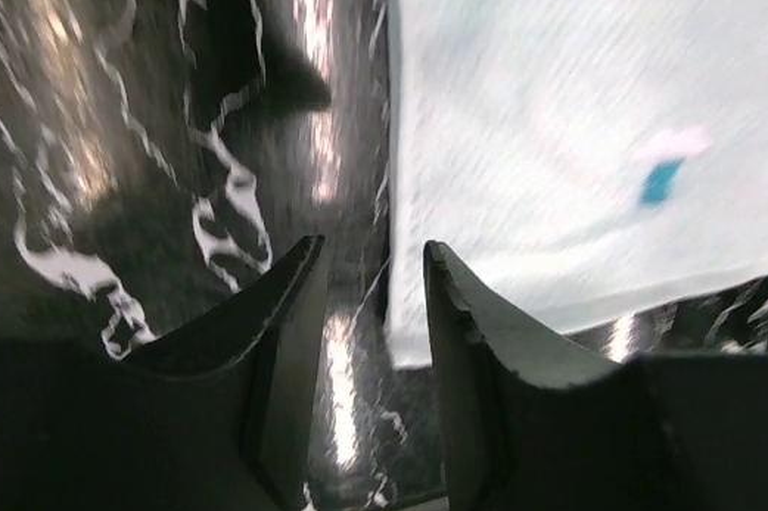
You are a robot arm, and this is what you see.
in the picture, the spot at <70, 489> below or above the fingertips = Below.
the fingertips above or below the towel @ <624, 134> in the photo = Below.
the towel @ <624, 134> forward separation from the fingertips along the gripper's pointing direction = 8.1 cm.
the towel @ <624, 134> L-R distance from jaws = 9.8 cm right.
